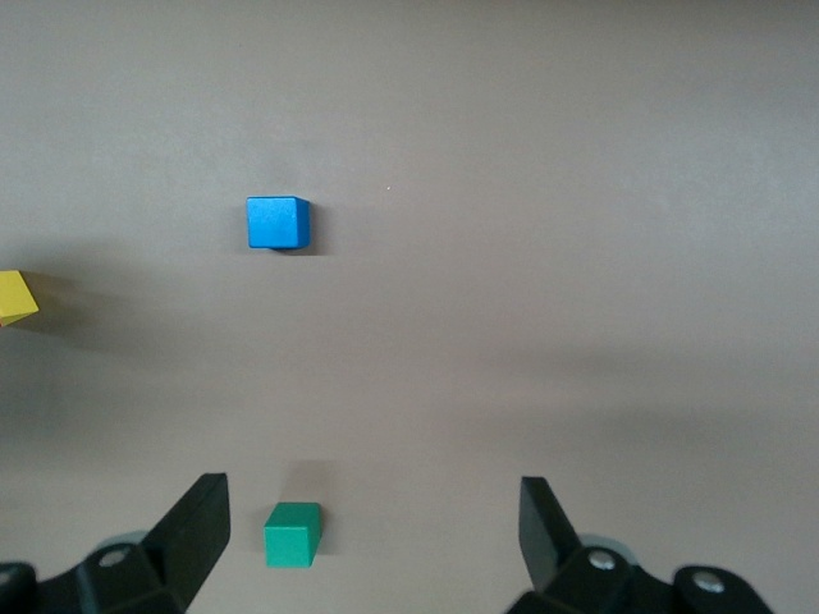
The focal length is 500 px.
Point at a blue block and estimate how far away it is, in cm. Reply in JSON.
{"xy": [277, 218], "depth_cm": 47.7}
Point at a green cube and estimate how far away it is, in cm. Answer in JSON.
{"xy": [294, 523], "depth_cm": 53.5}
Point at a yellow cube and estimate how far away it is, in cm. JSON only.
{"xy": [18, 303], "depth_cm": 52.6}
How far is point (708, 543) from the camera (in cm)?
56.8
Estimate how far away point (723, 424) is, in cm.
54.7
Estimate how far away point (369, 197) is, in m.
0.52
